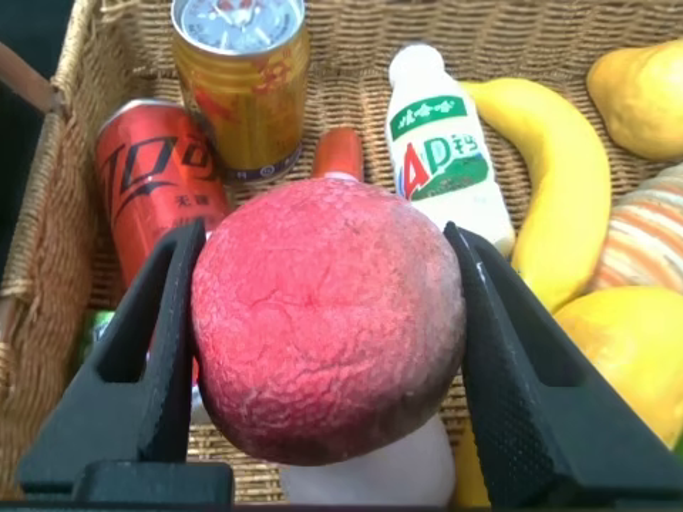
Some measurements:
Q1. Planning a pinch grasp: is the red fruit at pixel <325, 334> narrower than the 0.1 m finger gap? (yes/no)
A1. yes

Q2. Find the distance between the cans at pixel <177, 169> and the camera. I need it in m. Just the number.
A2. 0.210

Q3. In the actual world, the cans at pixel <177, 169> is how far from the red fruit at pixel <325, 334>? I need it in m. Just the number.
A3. 0.144

